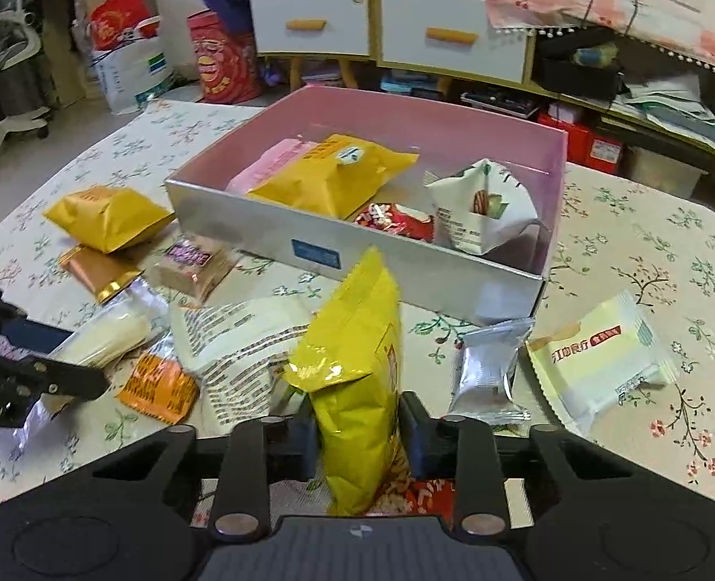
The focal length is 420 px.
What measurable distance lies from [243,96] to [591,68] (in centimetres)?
109.0

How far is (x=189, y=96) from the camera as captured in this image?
1.441 metres

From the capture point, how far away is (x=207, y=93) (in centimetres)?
133.0

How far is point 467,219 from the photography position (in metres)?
0.238

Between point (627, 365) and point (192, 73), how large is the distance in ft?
6.131

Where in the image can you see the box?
(356, 249)

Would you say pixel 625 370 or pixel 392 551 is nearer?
pixel 392 551

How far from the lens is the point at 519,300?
198mm

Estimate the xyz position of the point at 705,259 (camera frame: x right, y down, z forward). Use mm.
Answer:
(285, -27, 258)

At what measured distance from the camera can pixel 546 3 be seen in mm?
695

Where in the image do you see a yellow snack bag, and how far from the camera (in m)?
[355,382], 0.111 m

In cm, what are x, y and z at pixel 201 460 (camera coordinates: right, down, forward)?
(-3.4, 3.6, 8.1)

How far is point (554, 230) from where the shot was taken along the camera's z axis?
20.7 centimetres

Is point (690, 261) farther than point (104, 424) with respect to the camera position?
Yes

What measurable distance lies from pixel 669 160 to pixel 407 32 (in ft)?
2.384

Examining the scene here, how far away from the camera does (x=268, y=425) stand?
90mm

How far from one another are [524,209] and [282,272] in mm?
147

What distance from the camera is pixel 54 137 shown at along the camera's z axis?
144.5 centimetres

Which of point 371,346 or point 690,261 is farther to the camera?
point 690,261
